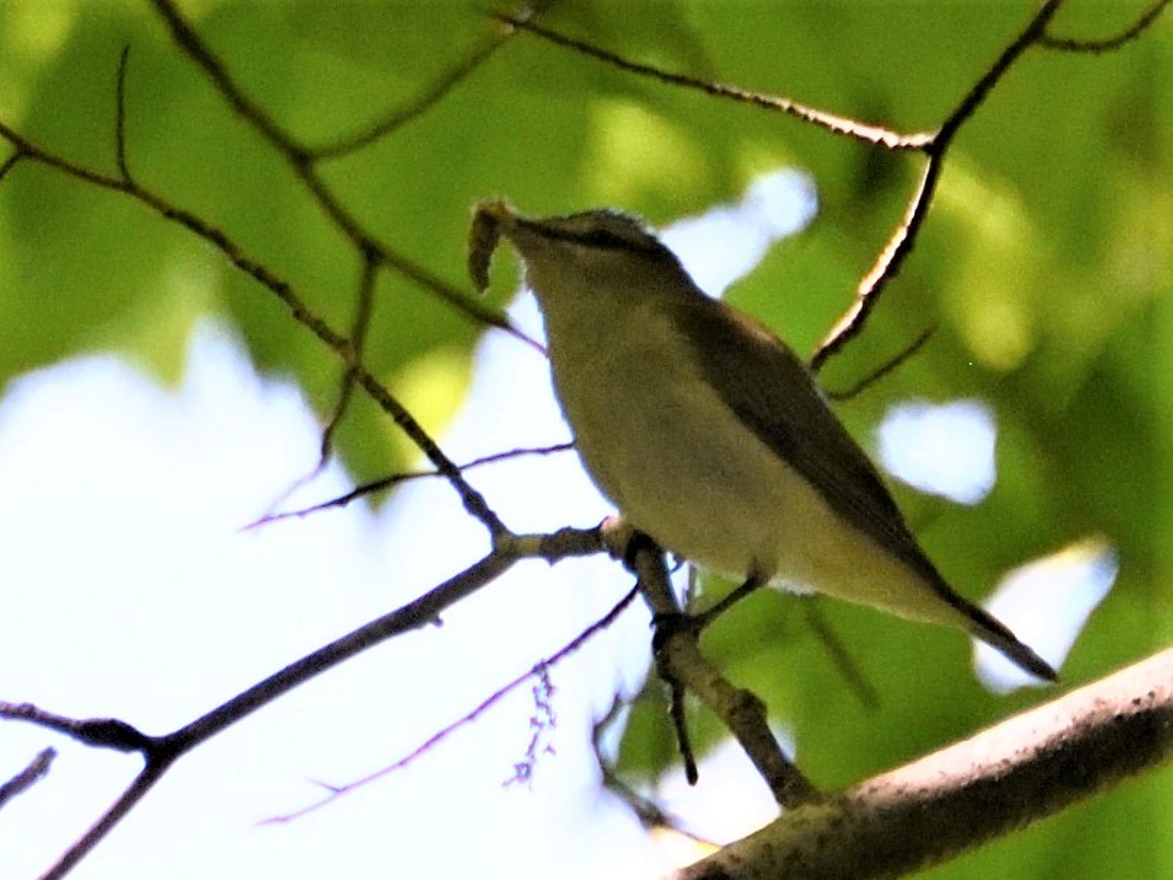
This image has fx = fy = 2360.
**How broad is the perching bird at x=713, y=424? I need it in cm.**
4.3 cm

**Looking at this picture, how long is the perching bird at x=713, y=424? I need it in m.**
0.138 m

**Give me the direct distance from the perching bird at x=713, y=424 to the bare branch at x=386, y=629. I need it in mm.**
88 mm

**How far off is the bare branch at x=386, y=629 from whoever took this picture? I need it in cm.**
37.7 cm

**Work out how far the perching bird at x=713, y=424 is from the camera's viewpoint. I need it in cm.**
43.5 cm

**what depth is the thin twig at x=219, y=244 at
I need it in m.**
0.388 m

